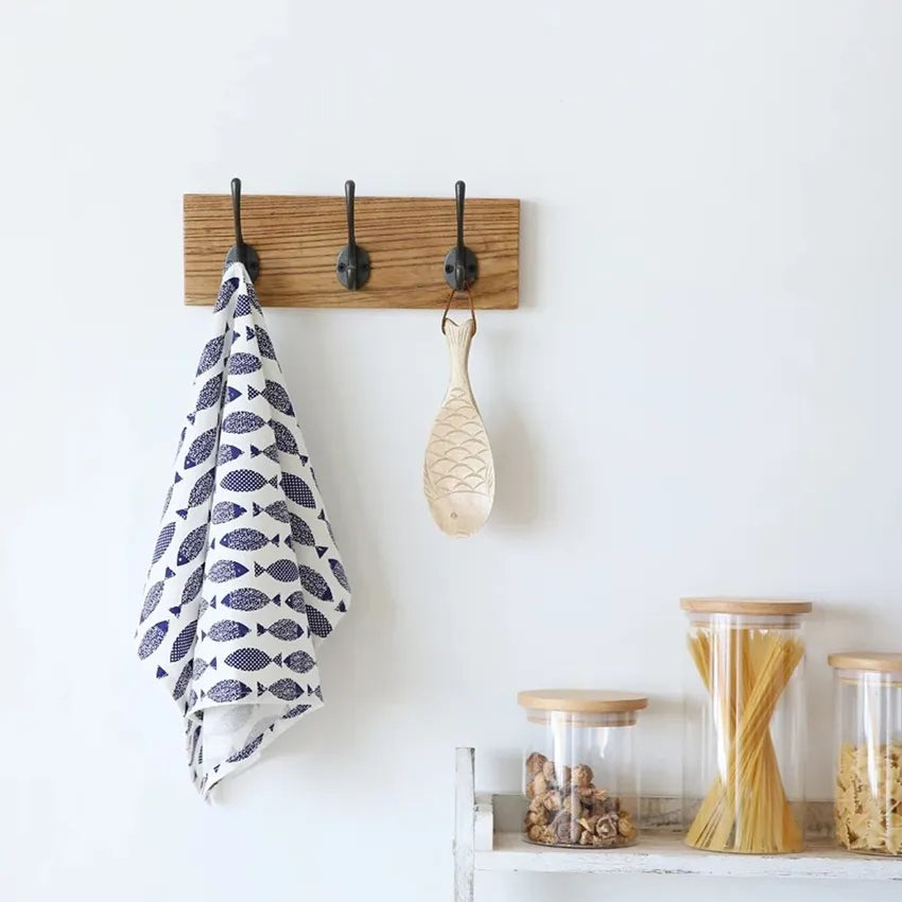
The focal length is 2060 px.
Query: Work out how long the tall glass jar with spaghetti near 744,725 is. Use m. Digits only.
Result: 0.23
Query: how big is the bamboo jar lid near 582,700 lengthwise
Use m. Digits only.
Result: 0.12
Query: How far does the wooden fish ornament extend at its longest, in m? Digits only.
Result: 0.20
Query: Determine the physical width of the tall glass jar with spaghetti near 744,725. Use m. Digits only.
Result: 0.11
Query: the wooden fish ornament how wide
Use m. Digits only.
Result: 0.06
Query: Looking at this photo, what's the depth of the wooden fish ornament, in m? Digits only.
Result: 1.95
